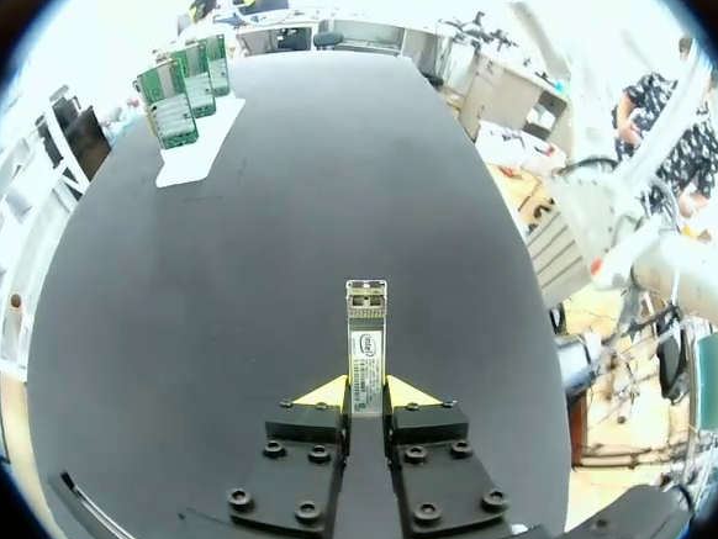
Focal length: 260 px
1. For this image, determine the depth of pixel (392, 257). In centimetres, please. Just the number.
23.3
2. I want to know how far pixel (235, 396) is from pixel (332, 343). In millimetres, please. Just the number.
86
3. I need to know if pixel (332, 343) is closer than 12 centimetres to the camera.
Nope.
